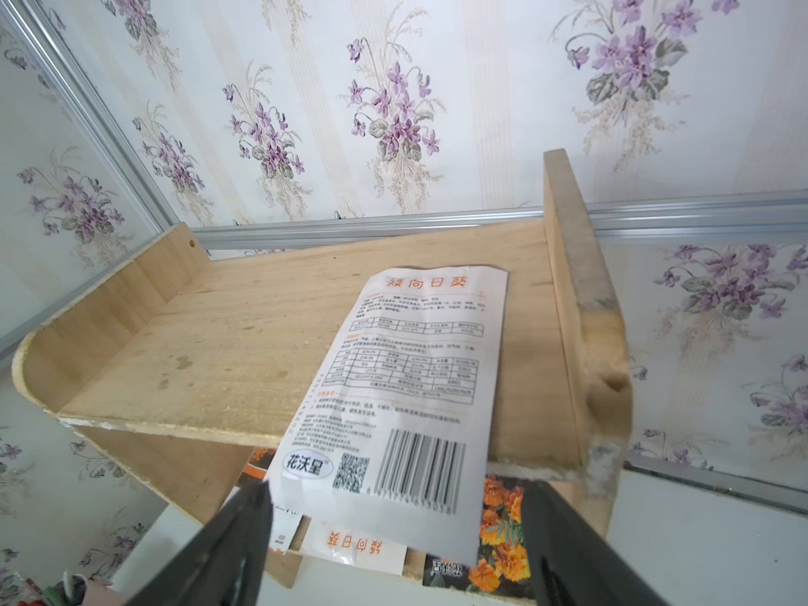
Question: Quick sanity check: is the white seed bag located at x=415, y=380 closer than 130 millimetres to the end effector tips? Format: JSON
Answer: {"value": true}

